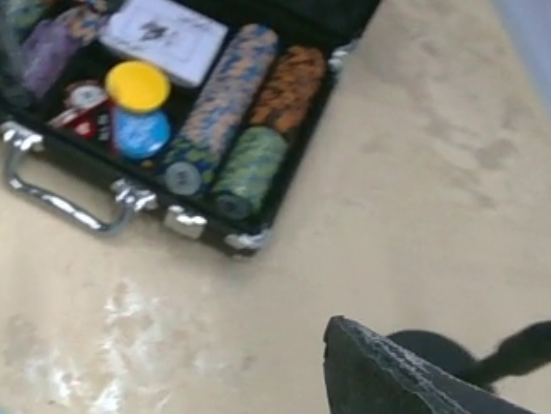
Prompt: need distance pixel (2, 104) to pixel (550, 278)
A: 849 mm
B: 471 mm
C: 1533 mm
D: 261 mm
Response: B

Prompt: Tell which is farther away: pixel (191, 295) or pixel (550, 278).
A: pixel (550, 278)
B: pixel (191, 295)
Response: A

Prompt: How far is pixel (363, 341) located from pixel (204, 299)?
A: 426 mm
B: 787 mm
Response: A

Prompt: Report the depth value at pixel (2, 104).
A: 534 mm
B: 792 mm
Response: A

